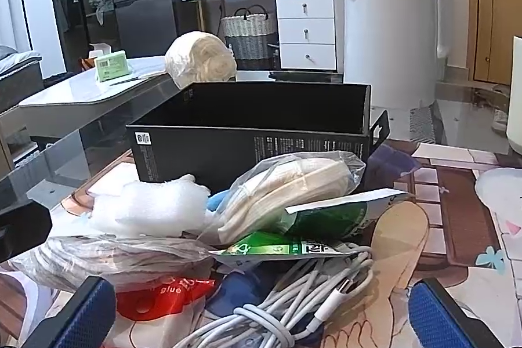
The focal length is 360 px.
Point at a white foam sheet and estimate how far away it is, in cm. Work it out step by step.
Pixel: (147, 206)
Edges: (146, 182), (152, 237)
Apparent size = √((152 − 146)² + (237 − 182)²) = 55 px
True size ≈ 3.1 cm
Depth = focal length × true size / apparent size = 360 × 3.1 / 55 = 20.3 cm
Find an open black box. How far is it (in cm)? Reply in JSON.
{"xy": [252, 135], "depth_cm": 22.8}
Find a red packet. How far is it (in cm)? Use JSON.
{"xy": [158, 297], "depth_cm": 17.7}
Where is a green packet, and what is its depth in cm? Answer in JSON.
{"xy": [304, 239], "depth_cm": 18.2}
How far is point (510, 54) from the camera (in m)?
1.90
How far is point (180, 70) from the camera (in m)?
0.57
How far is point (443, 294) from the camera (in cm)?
9.3
